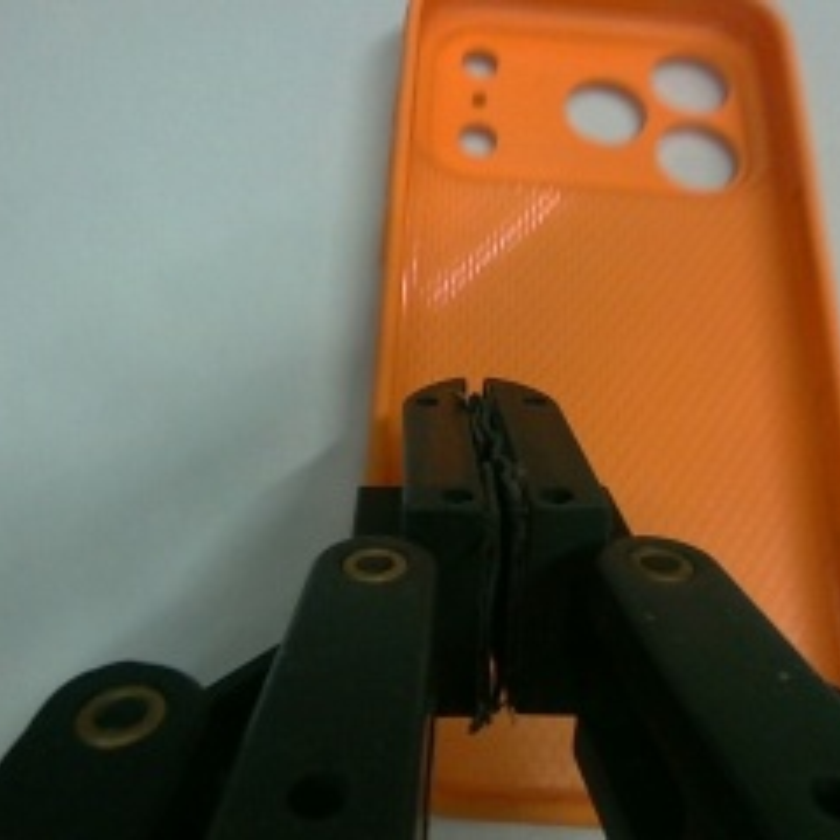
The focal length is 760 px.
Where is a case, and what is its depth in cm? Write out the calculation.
Location: (642, 351)
Edges: (383, 350), (838, 350)
Apparent size = 838 − 383 = 455 px
Real size ≈ 7.8 cm
Depth = focal length × real size ÷ apparent size = 760 × 7.8 ÷ 455 = 13.0 cm
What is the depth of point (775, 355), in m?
0.133
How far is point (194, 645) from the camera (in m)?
0.110
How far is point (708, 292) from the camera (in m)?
0.137
